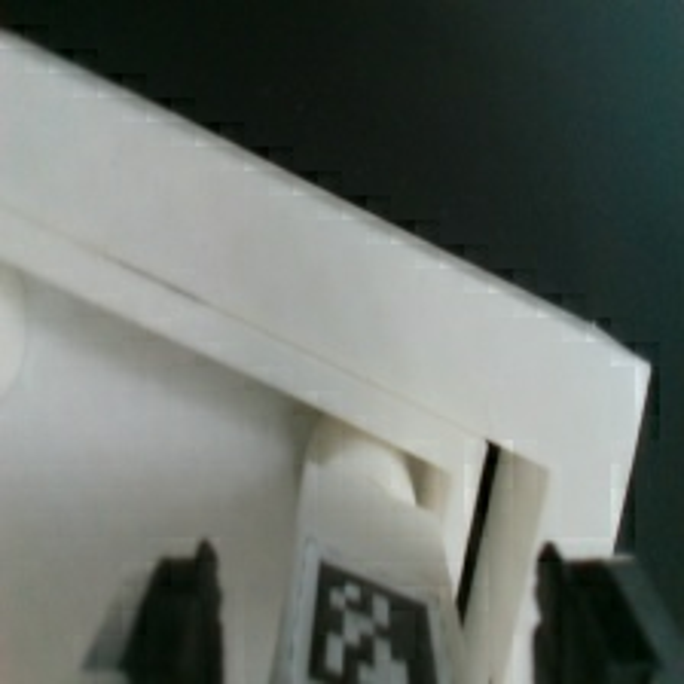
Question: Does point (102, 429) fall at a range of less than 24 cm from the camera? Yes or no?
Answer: Yes

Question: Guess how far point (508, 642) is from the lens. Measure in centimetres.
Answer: About 12.9 cm

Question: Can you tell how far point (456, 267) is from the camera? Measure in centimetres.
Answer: About 11.5 cm

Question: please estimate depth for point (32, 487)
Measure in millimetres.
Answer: About 145 mm

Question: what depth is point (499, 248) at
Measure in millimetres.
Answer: About 141 mm

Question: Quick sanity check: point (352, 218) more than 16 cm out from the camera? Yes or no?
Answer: No

